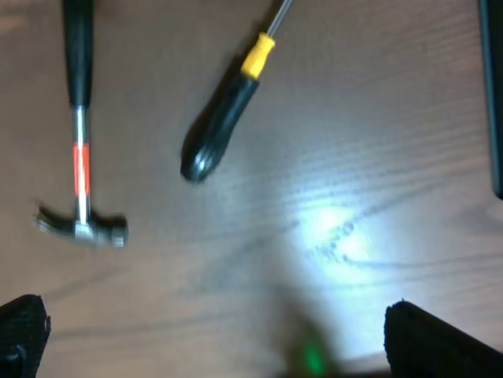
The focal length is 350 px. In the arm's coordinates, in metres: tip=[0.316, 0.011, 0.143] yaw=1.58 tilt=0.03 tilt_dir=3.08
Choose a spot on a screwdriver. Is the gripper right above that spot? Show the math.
Screwdriver: pixel (205, 149)
Going straight down, the gripper lands at: (216, 156)
Offset right in the picture ≈ -0.007 m
Offset up in the picture ≈ 0.004 m
Picture right, in the arm's axes = (cos(yaw), sin(yaw)) = (cos(1.58), sin(1.58)) = (-0.009, 1.000)
Picture up, in the arm's axes = (-sin(yaw), cos(yaw)) = (-1.000, -0.009)
Move = offset right × picture right + offset up × picture up = -0.007 × (-0.009, 1.000) + 0.004 × (-1.000, -0.009) = (-0.004, -0.007) m
New position = tip + move = (0.316, 0.011) + (-0.004, -0.007) = (0.312, 0.004) m
Length of the move = √((-0.004)² + (-0.007)²) = 0.008 m
Lined up (within 0.02 m)? 0.008 < 0.02, so yes
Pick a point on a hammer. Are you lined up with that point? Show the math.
Hammer: pixel (100, 231)
Going straight down, the gripper lands at: (216, 156)
Offset right in the picture ≈ -0.086 m
Offset up in the picture ≈ -0.062 m
Picture right, in the arm's axes = (cos(yaw), sin(yaw)) = (cos(1.58), sin(1.58)) = (-0.009, 1.000)
Picture up, in the arm's axes = (-sin(yaw), cos(yaw)) = (-1.000, -0.009)
Move = offset right × picture right + offset up × picture up = -0.086 × (-0.009, 1.000) + (-0.062) × (-1.000, -0.009) = (0.063, -0.085) m
New position = tip + move = (0.316, 0.011) + (0.063, -0.085) = (0.379, -0.074) m
Length of the move = √(0.063² + (-0.085)²) = 0.106 m
Lined up (within 0.02 m)? 0.106 ≥ 0.02, so no
